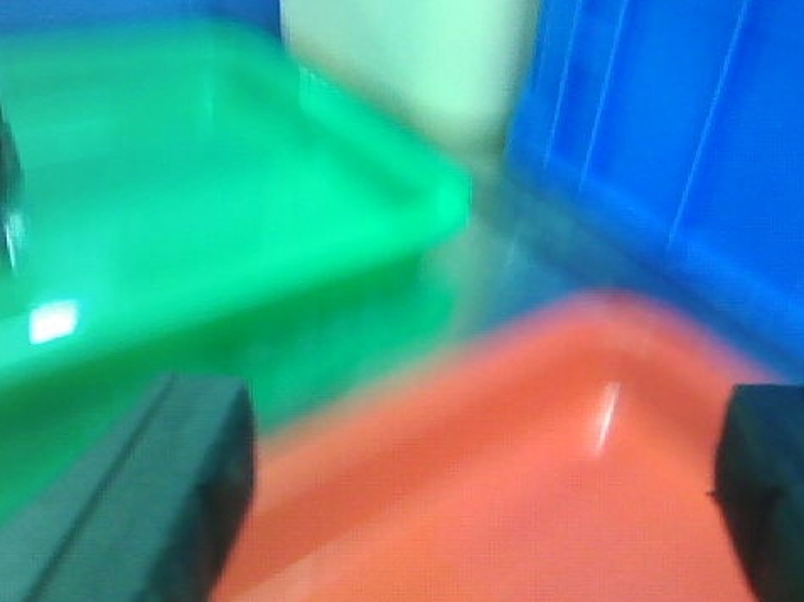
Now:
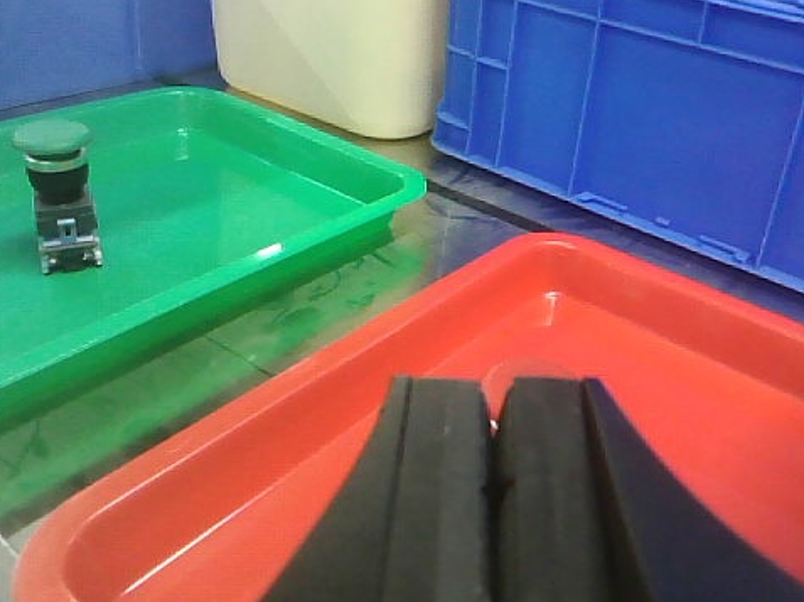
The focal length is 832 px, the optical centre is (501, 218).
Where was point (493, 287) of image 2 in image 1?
[520, 382]
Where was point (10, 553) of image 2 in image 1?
out of view
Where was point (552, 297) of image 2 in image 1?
[610, 402]
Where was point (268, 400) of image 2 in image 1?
hidden
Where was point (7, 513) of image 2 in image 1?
out of view
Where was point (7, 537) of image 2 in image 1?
out of view
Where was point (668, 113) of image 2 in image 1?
out of view
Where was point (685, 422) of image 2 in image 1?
out of view
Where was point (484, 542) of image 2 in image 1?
on the gripper
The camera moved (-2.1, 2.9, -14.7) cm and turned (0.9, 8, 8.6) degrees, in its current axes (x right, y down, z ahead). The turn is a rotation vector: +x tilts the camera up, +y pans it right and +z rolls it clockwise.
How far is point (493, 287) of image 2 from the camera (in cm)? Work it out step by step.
Match in image 1: (520, 382)
Lens distortion: small
Without the rotation = (520, 382) rotated by (-0.9, -8, -8.6) degrees = (429, 400)
Shift in y = 400 − 287 = 113 px
Pixels from centre = 400 − 218 = 182 px
Depth = (focal length × move down − pixels from centre × move ahead) ÷ shift = (832 × 2.9 − 182 × (-14.7)) ÷ 113 = (2412.8 − (-2675.4)) ÷ 113 = 5088.2 ÷ 113 = 45.0 cm
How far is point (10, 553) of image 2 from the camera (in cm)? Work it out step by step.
Match in image 1: out of view, so can't triangulate
Depth by eye ≈ 30.0 cm
